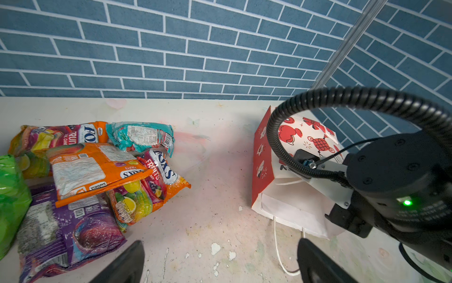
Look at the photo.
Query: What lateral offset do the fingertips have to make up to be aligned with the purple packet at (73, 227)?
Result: Left by 22.1 cm
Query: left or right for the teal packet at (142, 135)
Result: Left
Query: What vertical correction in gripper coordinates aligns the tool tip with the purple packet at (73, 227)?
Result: Down by 11.2 cm
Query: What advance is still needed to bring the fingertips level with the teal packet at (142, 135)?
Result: ~26.3 cm
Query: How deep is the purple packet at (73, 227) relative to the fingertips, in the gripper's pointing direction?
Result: ~11.0 cm
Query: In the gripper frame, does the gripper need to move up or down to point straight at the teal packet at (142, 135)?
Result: Down
